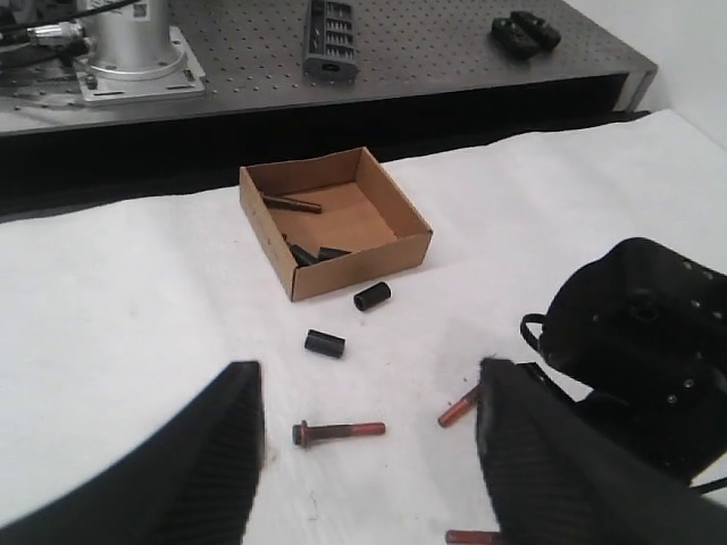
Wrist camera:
distance from camera to pixel <323, 108>? Tell me briefly.

68.0 centimetres from the camera.

Depth reading at pixel <19, 152>? Answer in a sentence.

I'd say 55.8 centimetres.

Kindly provide the distance between pixel <539, 412> and pixel <323, 108>. Tell me briefly.

Roughly 62.5 centimetres in a straight line.

In this picture, how far from the camera is pixel <122, 148>? Tell me briefly.

Around 60.2 centimetres.

Give me the depth of pixel <667, 315>. Tell me briefly.

Approximately 25.2 centimetres.

how about pixel <432, 214>, is it farther than 32 centimetres from the camera

Yes

Tell me the distance between the camera and pixel <659, 285>. Answer in a sentence.

That's 25.4 centimetres.

